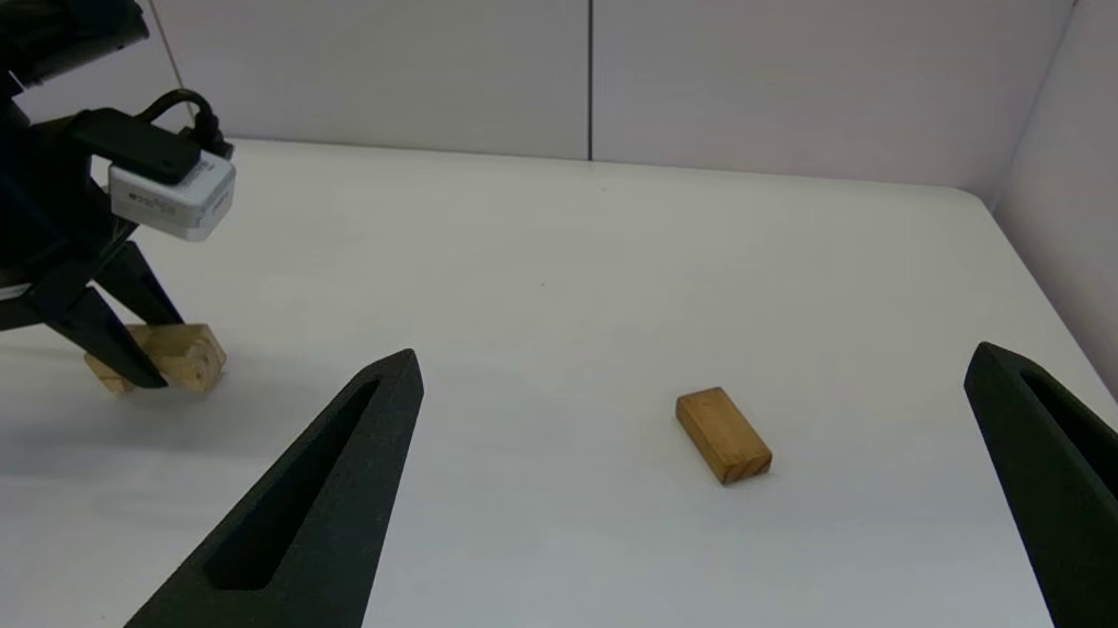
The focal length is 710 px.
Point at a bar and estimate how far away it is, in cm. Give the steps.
Pixel: (723, 434)
Endpoints: (698, 450), (745, 419)
Span in pixels = sqrt((745 - 698)^2 + (450 - 419)^2) = 56 px
Real span: about 3.1 cm
Distance from the camera = focal length * real span / span in pixels = 710 * 3.1 / 56 = 39.3 cm
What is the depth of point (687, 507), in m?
0.350
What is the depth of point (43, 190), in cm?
30.2
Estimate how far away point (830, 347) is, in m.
0.460
